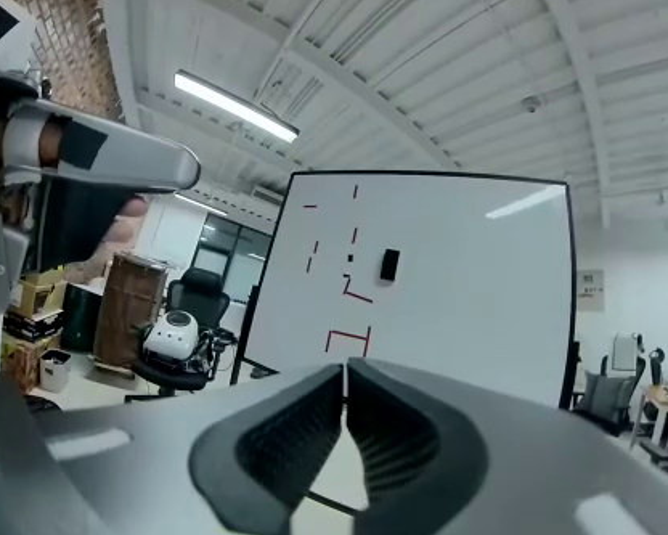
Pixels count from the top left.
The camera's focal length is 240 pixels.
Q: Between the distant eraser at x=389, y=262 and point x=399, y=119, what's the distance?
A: about 1.78 m
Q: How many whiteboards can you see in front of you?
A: I can see one whiteboard.
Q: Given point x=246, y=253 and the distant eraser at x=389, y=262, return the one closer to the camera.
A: the distant eraser at x=389, y=262
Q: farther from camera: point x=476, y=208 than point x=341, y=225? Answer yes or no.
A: no
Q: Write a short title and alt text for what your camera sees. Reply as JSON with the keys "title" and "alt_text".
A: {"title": "Whiteboard with red marks", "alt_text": "A gripper points toward a whiteboard with red line marks and a black object on it, in a room with a white beamed ceiling and office chairs."}
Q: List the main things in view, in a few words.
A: Whiteboard, office chair, ceiling lights, cardboard boxes, gripper
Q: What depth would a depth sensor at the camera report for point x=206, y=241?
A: about 4.10 m
